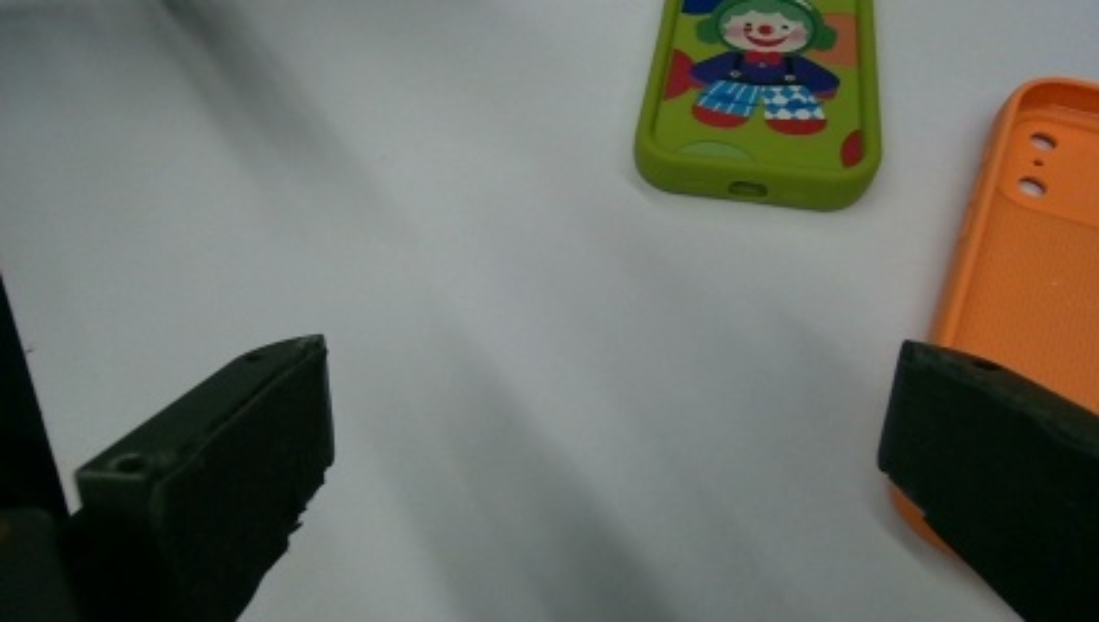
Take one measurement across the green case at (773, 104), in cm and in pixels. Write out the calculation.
Actual size ~ 7.4 cm
Edges: (644, 104), (877, 104)
Apparent size = 877 - 644 = 233 px
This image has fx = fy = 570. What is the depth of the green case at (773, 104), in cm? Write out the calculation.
Distance from the camera = focal length * actual size / apparent size = 570 * 7.4 / 233 = 18.1 cm
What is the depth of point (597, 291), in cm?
16.9
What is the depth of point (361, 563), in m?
0.139
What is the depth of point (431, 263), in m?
0.182
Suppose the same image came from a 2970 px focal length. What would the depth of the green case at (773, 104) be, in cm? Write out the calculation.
Distance from the camera = focal length * actual size / apparent size = 2970 * 7.4 / 233 = 94.3 cm
